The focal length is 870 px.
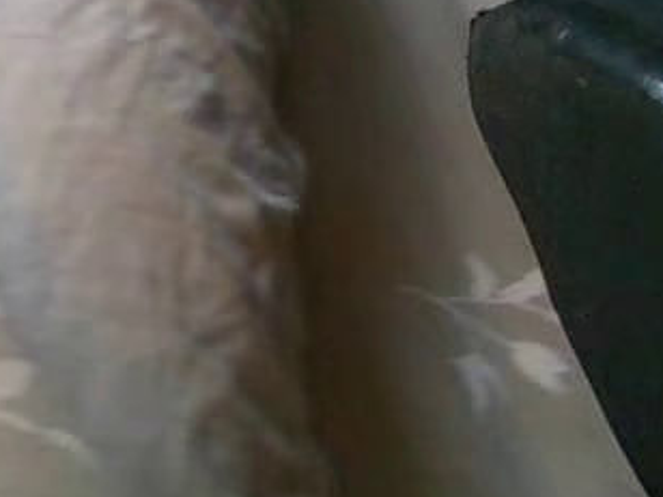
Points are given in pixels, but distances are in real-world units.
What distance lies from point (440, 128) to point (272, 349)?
9.43 inches

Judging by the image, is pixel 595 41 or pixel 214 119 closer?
pixel 595 41

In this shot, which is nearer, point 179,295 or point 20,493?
point 20,493

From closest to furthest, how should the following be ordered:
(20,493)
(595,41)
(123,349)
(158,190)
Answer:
(595,41), (20,493), (123,349), (158,190)

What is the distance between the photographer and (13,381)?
187mm

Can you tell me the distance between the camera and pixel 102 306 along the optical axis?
0.678ft

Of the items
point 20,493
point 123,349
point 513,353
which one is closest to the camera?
point 20,493

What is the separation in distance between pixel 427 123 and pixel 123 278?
263mm

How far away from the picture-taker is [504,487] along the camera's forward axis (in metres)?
0.35

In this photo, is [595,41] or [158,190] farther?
[158,190]

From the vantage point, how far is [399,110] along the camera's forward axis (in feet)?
1.47

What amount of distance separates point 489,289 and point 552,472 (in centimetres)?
7.9

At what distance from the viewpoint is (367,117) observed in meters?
0.44

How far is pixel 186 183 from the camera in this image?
0.791 feet

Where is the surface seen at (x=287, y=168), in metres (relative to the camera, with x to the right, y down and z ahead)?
(-0.015, -0.027, 0.290)

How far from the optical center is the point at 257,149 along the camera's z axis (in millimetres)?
274

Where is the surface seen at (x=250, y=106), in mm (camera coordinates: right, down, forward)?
(-27, -47, 283)

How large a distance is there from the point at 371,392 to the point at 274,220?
0.11 metres

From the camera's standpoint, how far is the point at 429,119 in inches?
17.70

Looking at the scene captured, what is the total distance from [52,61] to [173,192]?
6.1 centimetres

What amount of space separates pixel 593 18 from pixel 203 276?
157mm

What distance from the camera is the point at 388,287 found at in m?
0.38

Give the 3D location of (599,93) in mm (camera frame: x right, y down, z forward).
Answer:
(23, -14, 79)
